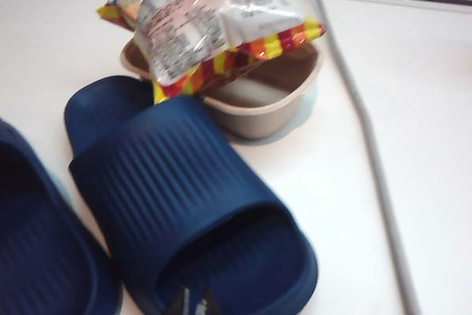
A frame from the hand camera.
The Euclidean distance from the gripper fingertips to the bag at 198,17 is 209 mm.
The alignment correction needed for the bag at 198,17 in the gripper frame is 14 mm to the left and 34 mm up.
